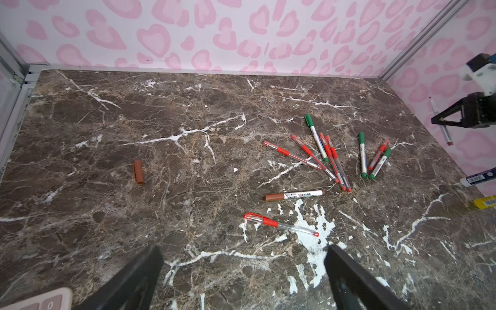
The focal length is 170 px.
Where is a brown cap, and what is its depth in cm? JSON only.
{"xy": [139, 172], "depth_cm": 31.0}
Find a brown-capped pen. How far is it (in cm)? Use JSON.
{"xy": [295, 195], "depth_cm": 36.1}
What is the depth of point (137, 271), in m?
0.075
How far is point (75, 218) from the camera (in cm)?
26.5
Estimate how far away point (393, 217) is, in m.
0.403
